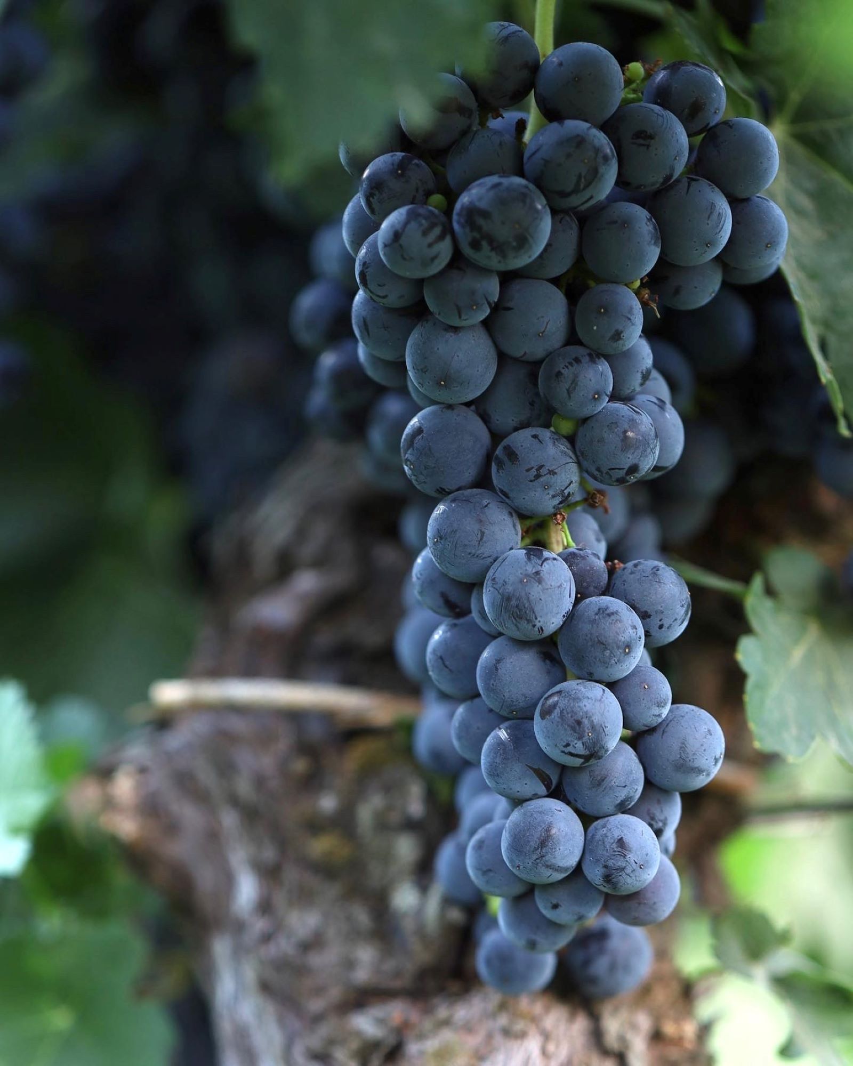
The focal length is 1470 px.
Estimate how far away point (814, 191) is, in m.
0.259
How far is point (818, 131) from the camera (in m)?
0.262
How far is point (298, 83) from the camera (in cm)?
19.0
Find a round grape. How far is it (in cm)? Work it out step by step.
Location: (501, 221)
Edge pixels: (453, 221), (550, 223)
Size in the image = √((550 - 453)² + (223 - 221)²) = 97 px
Physical size ≈ 1.4 cm
Distance = focal length × physical size / size in the image = 1470 × 1.4 / 97 = 21.2 cm
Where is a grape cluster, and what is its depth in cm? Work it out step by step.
Location: (545, 462)
Edge pixels: (522, 30), (545, 977)
Size in the image = √((545 - 522)² + (977 - 30)²) = 947 px
Physical size ≈ 14.8 cm
Distance = focal length × physical size / size in the image = 1470 × 14.8 / 947 = 23.0 cm
